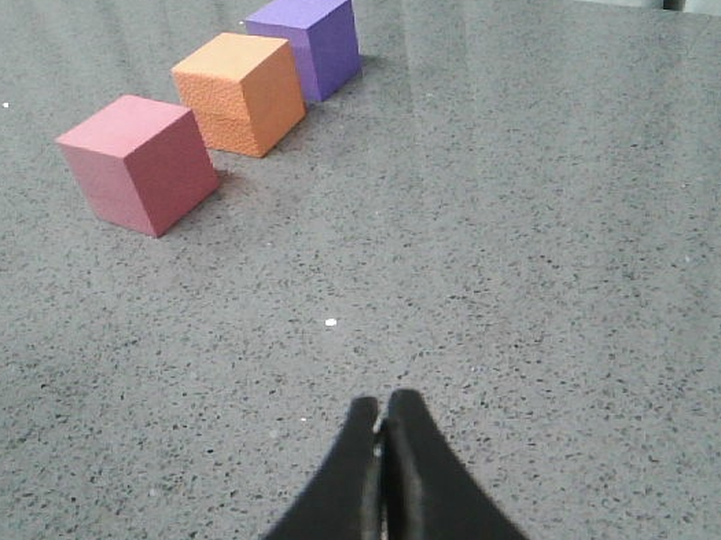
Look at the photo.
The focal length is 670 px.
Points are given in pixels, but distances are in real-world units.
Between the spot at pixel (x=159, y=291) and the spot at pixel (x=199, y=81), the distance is 15.7cm.
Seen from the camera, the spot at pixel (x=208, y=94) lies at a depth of 46.4cm.
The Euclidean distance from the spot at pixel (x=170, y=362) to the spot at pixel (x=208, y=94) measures 20.3cm.
